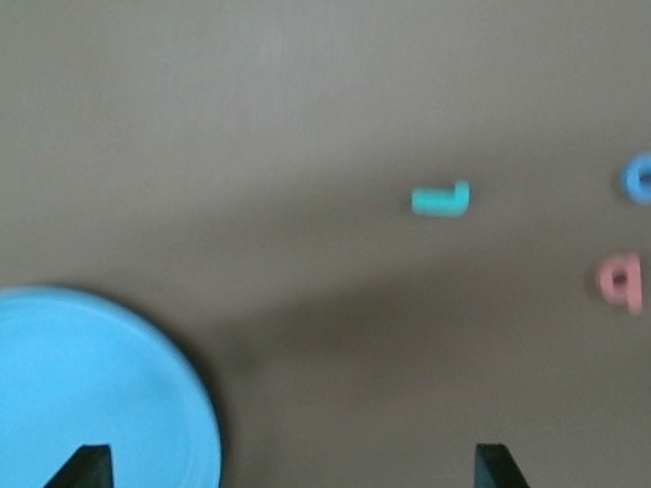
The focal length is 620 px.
- Compute the depth of the blue plate @ <21, 376> in camera coordinates. Answer in centimetres. No need to be exact. Digits only.
= 36
- left/right distance from the fingertips to the blue plate @ <21, 376>
Answer in centimetres. No need to be exact.
= left 17
